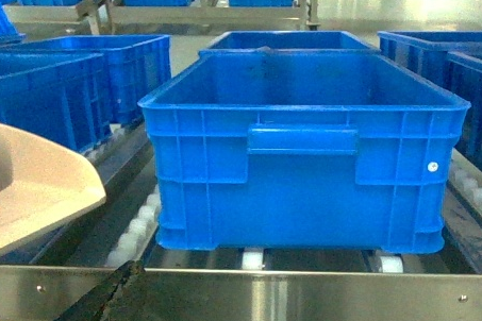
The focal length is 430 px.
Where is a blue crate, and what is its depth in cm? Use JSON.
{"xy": [255, 132], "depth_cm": 38.8}
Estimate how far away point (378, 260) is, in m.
0.454
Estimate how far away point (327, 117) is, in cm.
39.6
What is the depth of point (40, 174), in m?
0.350
